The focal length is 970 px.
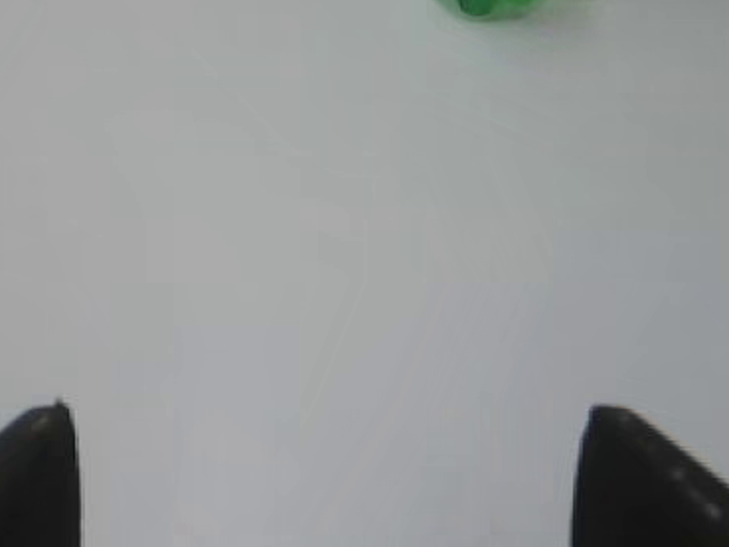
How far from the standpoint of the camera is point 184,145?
441 mm

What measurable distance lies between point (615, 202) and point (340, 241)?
4.91 inches

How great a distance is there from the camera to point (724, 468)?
1.191 ft

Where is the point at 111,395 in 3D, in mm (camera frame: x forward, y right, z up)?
(363, -95, -46)

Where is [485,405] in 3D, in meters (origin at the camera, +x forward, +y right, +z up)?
(0.374, 0.045, -0.050)

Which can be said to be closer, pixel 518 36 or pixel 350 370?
pixel 350 370

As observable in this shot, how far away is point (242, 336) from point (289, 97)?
0.14 metres

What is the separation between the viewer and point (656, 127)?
0.47 m

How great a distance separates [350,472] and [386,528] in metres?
0.02

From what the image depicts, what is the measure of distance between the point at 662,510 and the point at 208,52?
0.42 metres

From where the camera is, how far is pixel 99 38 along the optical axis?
1.572 feet

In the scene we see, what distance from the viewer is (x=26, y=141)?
1.425 ft

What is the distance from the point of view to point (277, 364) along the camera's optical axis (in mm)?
377

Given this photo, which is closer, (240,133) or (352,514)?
(352,514)

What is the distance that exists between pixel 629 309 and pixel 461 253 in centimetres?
7.1

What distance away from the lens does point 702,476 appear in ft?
0.34

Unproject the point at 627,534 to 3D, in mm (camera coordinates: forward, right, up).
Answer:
(105, 27, -27)

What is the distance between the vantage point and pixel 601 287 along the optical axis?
0.41 meters

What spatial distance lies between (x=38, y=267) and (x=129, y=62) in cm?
12.9

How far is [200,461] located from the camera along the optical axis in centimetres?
35.1

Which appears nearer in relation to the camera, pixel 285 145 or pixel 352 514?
pixel 352 514
